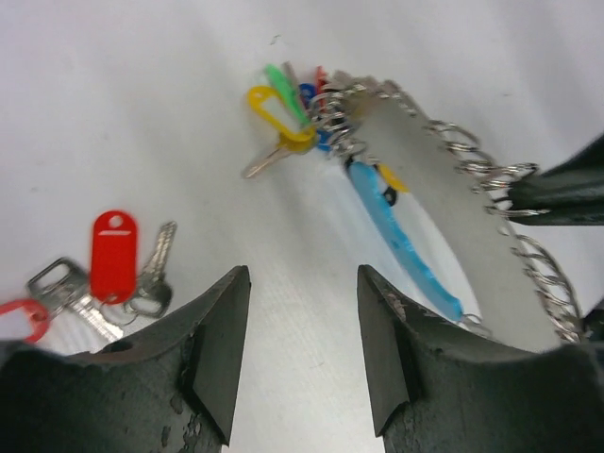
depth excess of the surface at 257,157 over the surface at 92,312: 4 centimetres
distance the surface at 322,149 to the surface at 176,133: 9 centimetres
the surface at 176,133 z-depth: 21 centimetres
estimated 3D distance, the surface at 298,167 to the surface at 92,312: 14 centimetres
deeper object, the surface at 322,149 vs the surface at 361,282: the surface at 322,149
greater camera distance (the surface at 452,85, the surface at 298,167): the surface at 452,85
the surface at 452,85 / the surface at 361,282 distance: 23 centimetres
